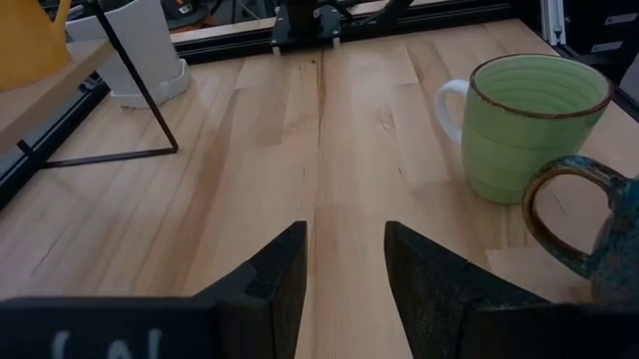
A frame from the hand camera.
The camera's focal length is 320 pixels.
Q: Which is horizontally closer to the right edge of the image, the green mug at pixel x=524, y=125 or the dark brown mug at pixel x=621, y=242?
A: the dark brown mug
Q: Which side of the green mug at pixel x=524, y=125 would I tap, right or left as seen in the image, to move it farther from the dark brown mug at pixel x=621, y=242?
A: right
Q: Measuring in pixels up from the bottom edge of the photo, is the green mug at pixel x=524, y=125 at a greater height than the dark brown mug at pixel x=621, y=242?
A: yes
